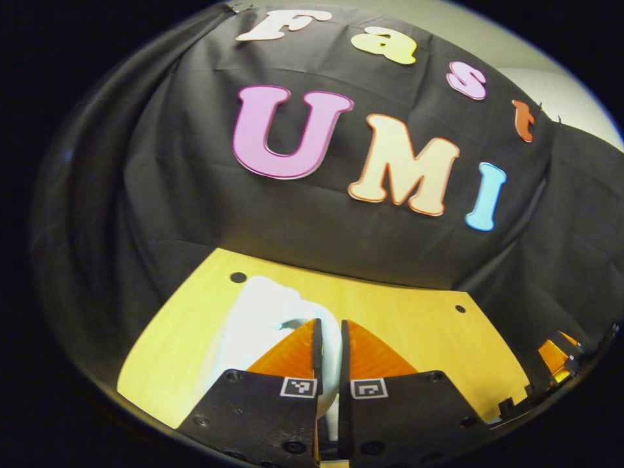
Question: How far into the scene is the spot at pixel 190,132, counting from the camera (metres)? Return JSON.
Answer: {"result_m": 0.480}

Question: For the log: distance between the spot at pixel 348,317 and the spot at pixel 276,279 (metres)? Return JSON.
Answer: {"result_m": 0.256}

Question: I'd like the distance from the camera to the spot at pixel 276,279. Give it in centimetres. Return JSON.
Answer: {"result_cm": 63.0}

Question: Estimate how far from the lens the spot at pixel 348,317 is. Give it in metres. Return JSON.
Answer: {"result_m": 0.527}

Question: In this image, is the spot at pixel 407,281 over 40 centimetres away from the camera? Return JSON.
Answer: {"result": true}

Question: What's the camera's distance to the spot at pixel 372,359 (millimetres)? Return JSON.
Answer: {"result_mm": 80}

